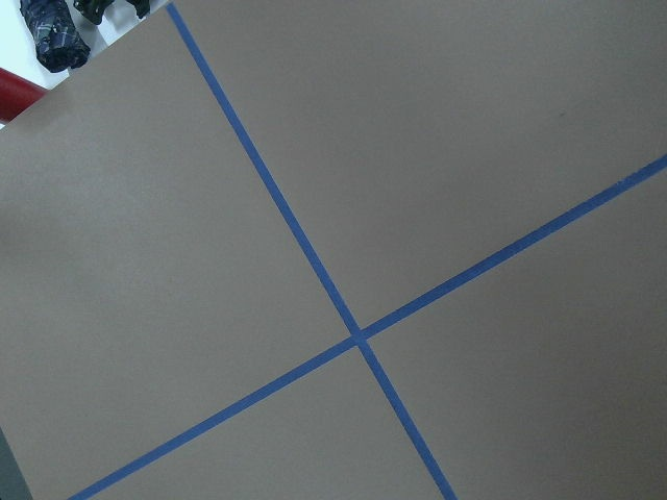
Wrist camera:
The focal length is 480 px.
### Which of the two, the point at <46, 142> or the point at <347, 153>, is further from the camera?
The point at <46, 142>.

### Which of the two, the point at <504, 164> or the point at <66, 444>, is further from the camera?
The point at <66, 444>.

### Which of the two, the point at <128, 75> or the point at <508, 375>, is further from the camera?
The point at <128, 75>.

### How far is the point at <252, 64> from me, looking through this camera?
I'd say 0.49 m.

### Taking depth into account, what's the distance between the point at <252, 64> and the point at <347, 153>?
Straight line: 0.14 m.

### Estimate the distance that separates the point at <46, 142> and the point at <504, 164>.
Close to 0.49 m.

